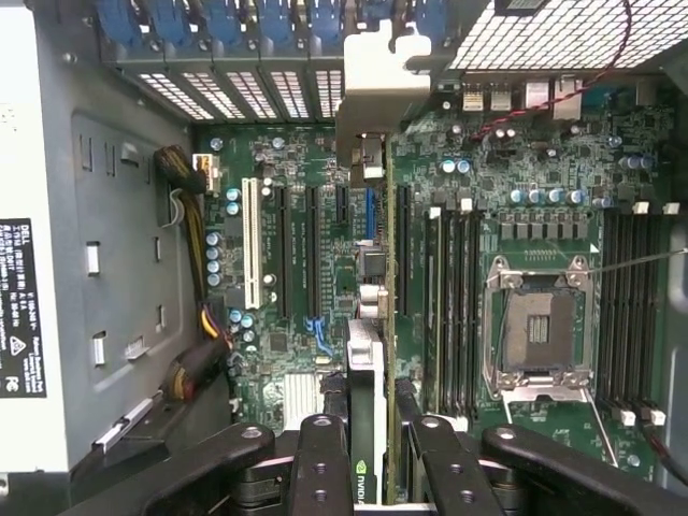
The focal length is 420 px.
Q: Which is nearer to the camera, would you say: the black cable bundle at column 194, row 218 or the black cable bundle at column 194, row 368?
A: black cable bundle at column 194, row 368
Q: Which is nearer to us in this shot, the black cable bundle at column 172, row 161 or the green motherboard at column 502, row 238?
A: black cable bundle
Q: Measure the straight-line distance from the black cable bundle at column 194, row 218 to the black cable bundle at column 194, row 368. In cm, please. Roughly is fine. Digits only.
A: 10
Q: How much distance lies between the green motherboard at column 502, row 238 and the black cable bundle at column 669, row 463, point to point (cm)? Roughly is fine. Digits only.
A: 18
